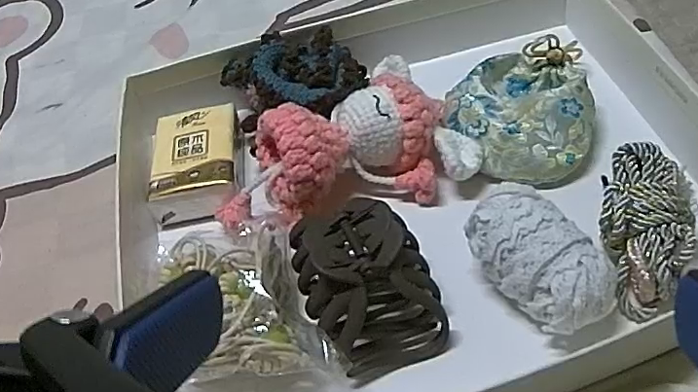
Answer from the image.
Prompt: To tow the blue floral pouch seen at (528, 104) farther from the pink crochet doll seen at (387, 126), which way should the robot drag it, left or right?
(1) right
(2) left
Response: (1)

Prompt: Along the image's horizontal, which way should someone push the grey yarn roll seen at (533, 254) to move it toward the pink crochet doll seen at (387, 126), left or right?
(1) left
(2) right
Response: (1)

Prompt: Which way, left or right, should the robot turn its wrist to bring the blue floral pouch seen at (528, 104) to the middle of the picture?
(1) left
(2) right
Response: (2)

